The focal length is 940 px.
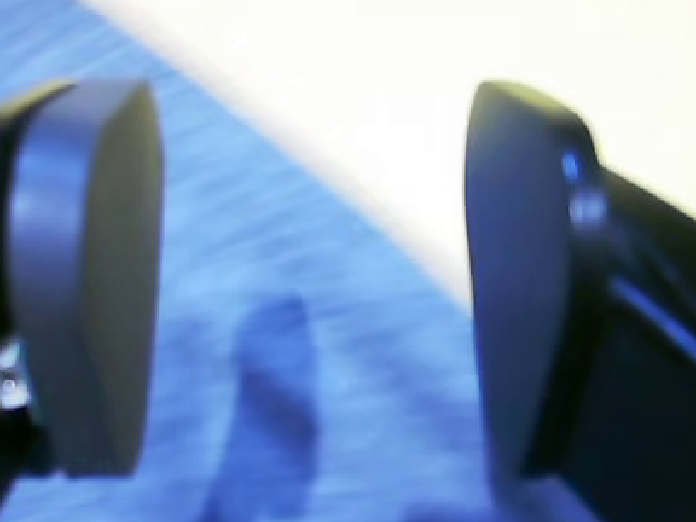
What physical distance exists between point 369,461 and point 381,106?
8.1 centimetres

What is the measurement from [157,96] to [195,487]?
3.54 inches

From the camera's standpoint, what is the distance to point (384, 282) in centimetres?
21.1

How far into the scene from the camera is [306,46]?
0.22 meters

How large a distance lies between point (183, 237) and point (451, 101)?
0.07 meters

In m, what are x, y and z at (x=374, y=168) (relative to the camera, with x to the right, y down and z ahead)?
(0.006, -0.022, 0.218)

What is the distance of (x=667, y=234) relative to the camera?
0.08 meters

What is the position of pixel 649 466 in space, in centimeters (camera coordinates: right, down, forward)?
(2.6, 1.8, 8.2)

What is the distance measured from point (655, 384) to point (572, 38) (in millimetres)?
161

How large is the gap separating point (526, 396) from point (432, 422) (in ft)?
0.36

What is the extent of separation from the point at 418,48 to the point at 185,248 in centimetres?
7.3

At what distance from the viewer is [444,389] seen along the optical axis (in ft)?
0.68

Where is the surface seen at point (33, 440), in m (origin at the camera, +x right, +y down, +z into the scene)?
(-0.031, 0.018, 0.095)

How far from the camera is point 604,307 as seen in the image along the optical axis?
0.09 m

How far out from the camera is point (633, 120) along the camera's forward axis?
219 mm

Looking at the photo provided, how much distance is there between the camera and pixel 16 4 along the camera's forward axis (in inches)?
8.94

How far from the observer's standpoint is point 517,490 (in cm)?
20.2

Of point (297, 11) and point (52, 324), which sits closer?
point (52, 324)

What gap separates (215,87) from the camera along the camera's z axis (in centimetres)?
22.2
